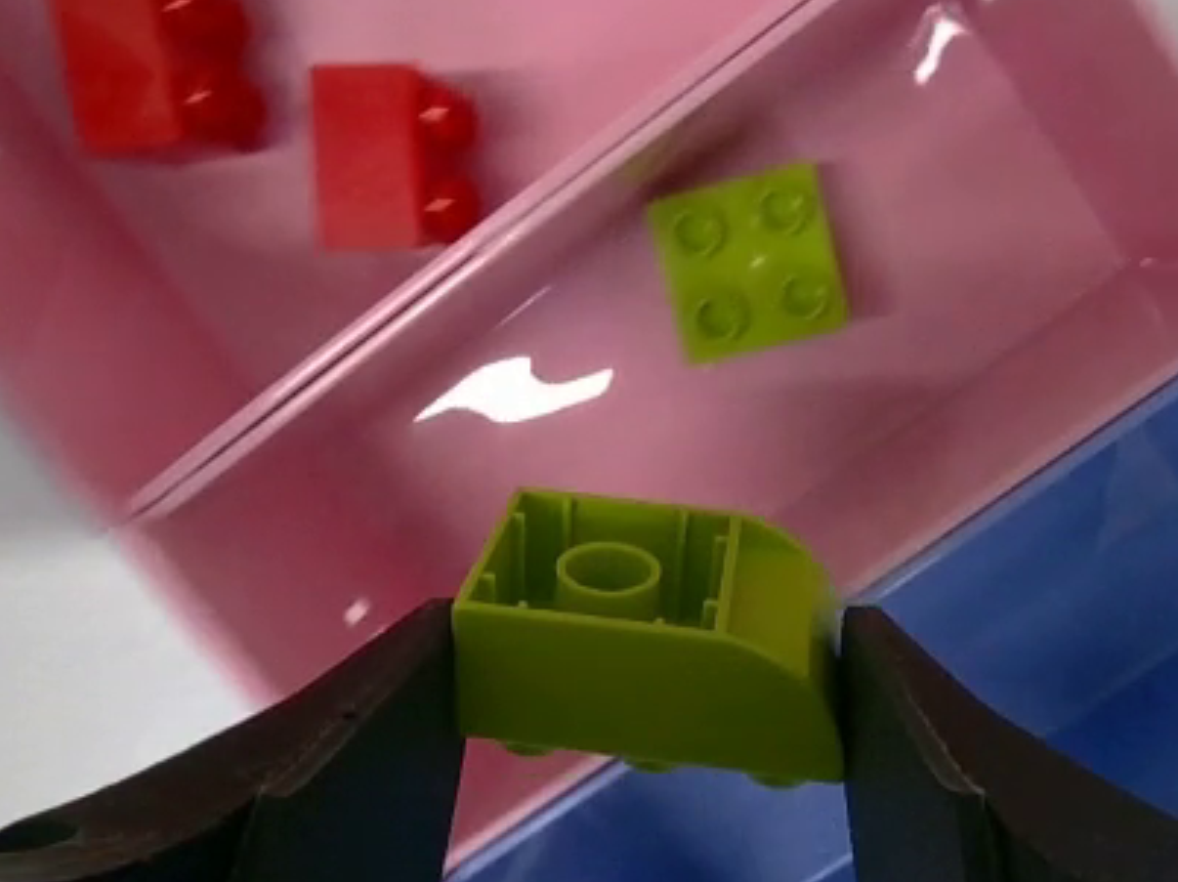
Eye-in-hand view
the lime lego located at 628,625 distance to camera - 130 mm
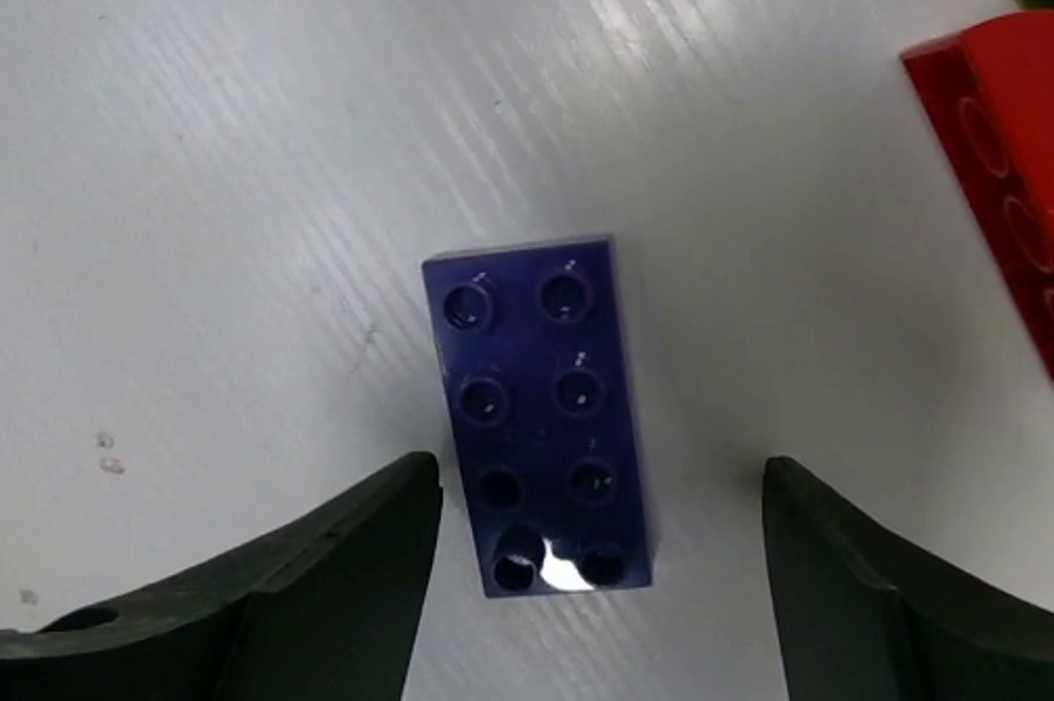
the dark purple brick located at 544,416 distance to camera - 141 mm
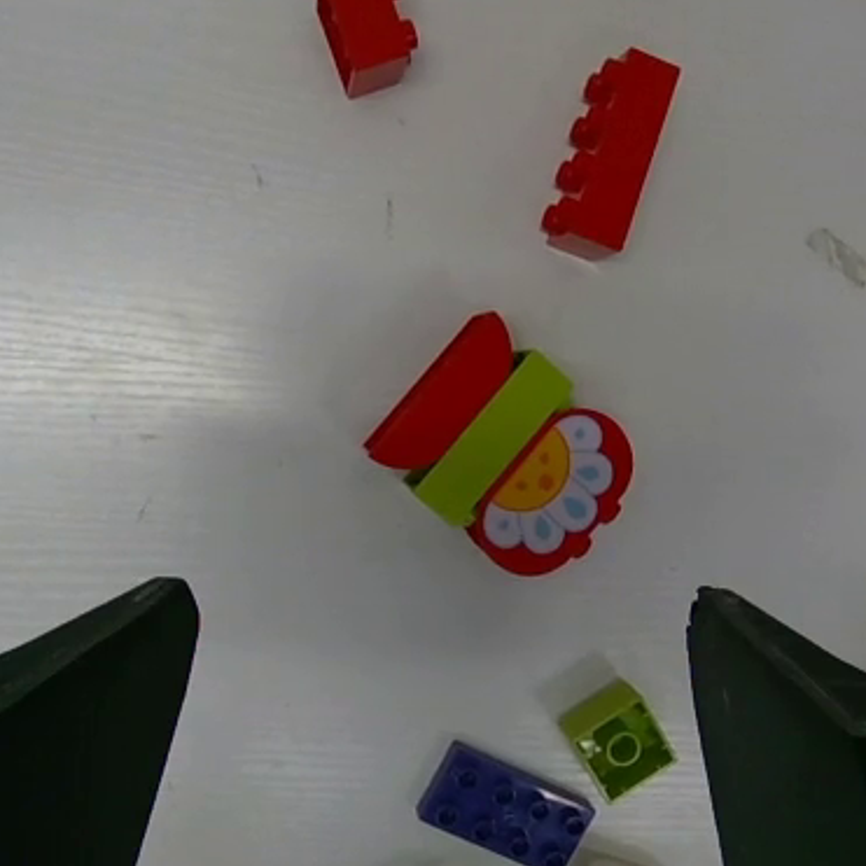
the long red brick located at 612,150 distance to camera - 301 mm
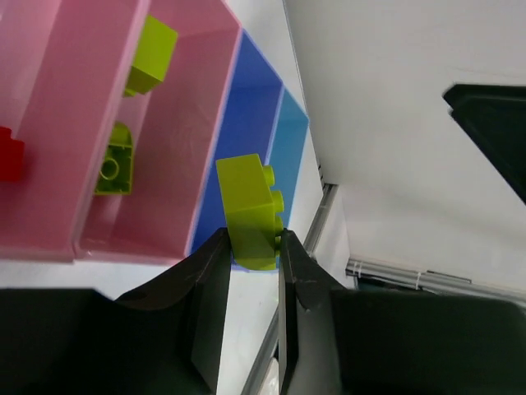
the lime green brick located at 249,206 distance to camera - 126 mm
